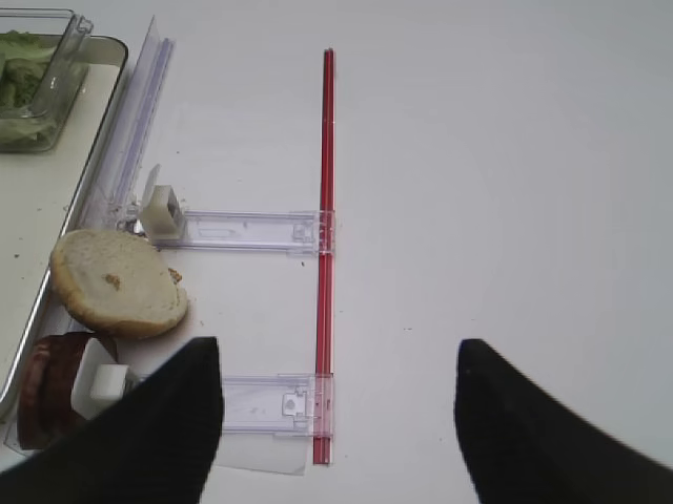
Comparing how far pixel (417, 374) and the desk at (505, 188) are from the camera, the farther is the desk at (505, 188).
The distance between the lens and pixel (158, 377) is 10 centimeters.
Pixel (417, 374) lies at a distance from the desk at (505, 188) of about 19 centimeters.
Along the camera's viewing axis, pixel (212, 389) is 11 centimeters out.
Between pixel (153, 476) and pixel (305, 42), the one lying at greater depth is pixel (305, 42).
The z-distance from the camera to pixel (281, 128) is 47 centimeters.
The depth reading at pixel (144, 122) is 46 centimeters.
